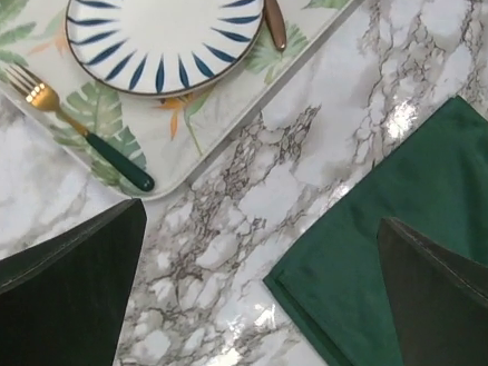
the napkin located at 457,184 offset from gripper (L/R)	0.169 m right
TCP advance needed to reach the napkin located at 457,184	0.158 m
